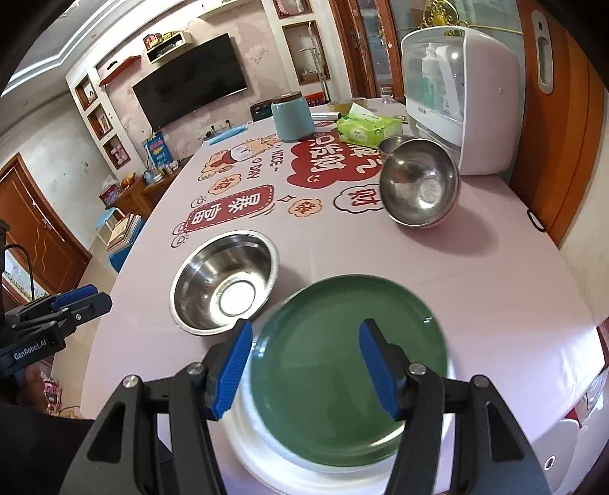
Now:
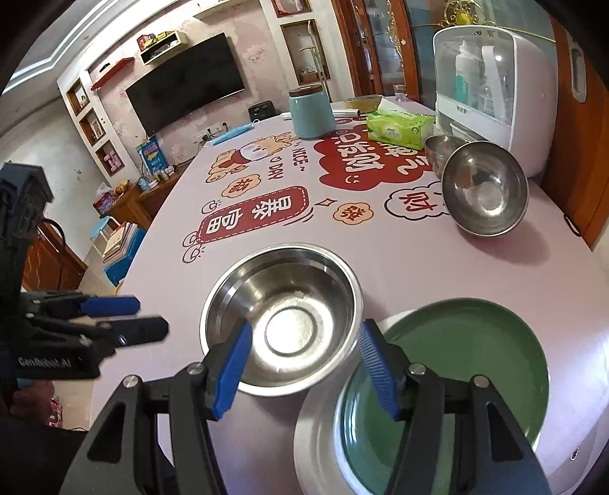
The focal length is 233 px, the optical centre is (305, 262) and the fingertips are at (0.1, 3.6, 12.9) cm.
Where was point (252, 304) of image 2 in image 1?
[211, 278]
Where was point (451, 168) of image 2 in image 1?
[387, 165]
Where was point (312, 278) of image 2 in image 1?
[255, 258]
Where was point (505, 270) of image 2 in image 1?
[435, 259]
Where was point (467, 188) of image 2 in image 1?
[404, 183]
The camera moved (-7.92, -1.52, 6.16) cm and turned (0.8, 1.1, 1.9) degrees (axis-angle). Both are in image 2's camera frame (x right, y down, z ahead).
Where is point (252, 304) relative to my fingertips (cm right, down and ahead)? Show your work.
Match in image 1: (211, 278)
Lens distortion: too large to triangulate
Depth by eye ≈ 24.0 cm
Right of the camera ≈ -5.6 cm
Down from the camera ≈ 4.5 cm
Offset = (right, down, depth) − fingertips = (-5.6, 4.5, 24.0) − (0.1, 3.6, 12.9) = (-5.7, 0.9, 11.1) cm
Is that point where the fingertips would close? no
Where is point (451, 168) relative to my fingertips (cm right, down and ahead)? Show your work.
Match in image 1: (387, 165)
Lens distortion: too large to triangulate
Depth by eye ≈ 23.9 cm
Right of the camera ≈ 18.7 cm
Down from the camera ≈ -12.1 cm
Offset = (right, down, depth) − fingertips = (18.7, -12.1, 23.9) − (0.1, 3.6, 12.9) = (18.6, -15.7, 11.0) cm
Is that point where the fingertips would close? no
